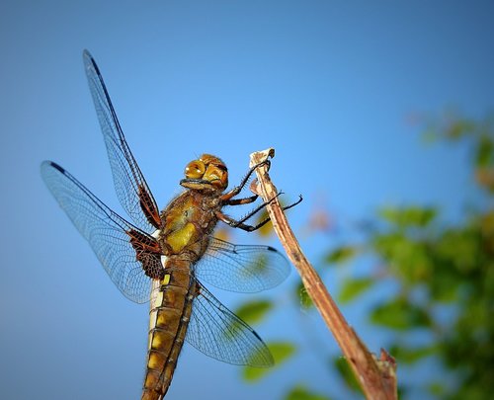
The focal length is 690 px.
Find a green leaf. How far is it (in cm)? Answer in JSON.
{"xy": [400, 315], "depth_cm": 31.5}
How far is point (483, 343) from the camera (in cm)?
30.0
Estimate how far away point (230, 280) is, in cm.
29.1
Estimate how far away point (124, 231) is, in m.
0.276
